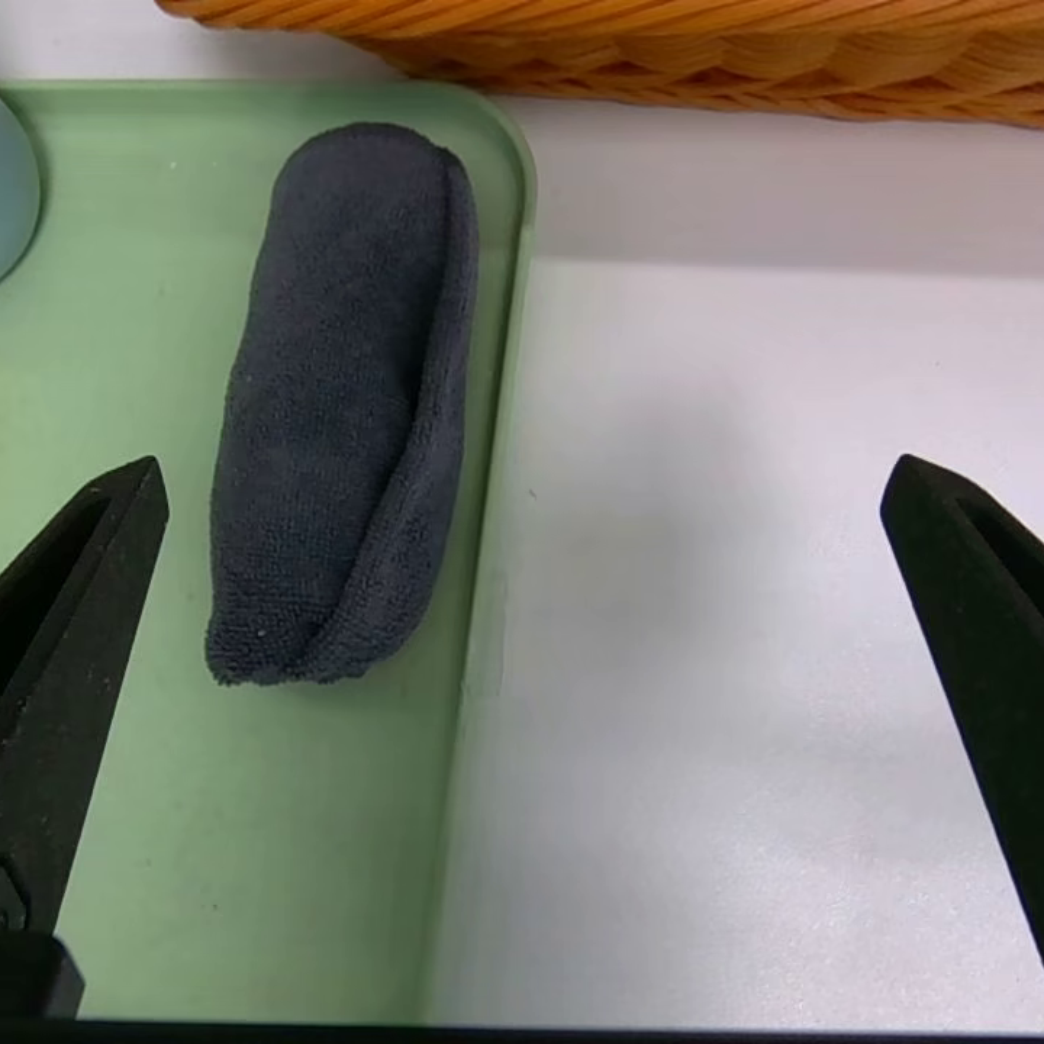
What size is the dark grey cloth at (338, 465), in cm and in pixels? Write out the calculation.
Physical size ≈ 12.5 cm
Edge pixels: (308, 679), (386, 125)
Size in pixels = √((386 - 308)² + (679 - 125)²) = 559 px
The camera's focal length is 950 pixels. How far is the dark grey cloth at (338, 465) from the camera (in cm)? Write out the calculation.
Depth = focal length × physical size / size in pixels = 950 × 12.5 / 559 = 21.2 cm
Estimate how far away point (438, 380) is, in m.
0.206
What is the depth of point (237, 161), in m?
0.276
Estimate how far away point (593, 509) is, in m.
0.239
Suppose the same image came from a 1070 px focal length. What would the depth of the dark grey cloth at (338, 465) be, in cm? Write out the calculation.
Depth = focal length × physical size / size in pixels = 1070 × 12.5 / 559 = 23.9 cm
